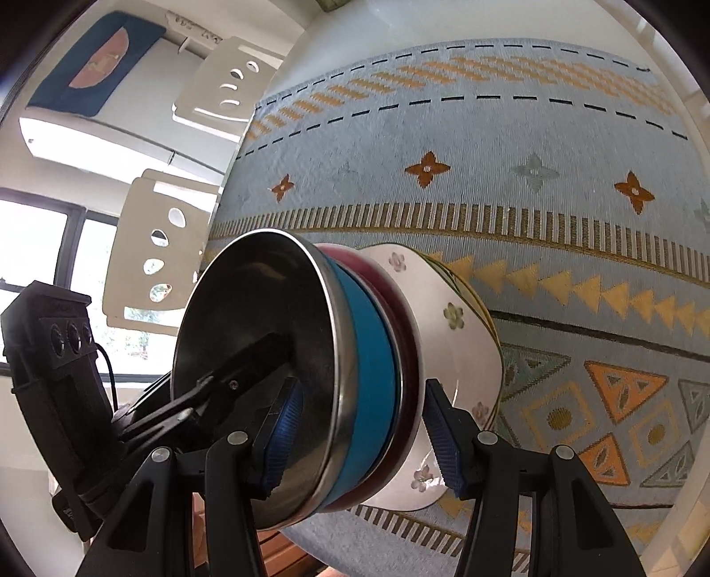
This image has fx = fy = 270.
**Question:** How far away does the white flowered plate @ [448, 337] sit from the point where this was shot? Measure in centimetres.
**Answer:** Approx. 13.7 cm.

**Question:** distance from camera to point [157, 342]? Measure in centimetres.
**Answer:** Approx. 124.0 cm.

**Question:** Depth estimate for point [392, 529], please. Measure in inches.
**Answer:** Approx. 7.6 in.

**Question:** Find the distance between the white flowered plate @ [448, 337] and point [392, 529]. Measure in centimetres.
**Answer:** Approx. 19.5 cm.

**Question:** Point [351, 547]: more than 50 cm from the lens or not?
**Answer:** No.

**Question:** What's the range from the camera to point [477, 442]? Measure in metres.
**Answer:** Approx. 0.071 m.

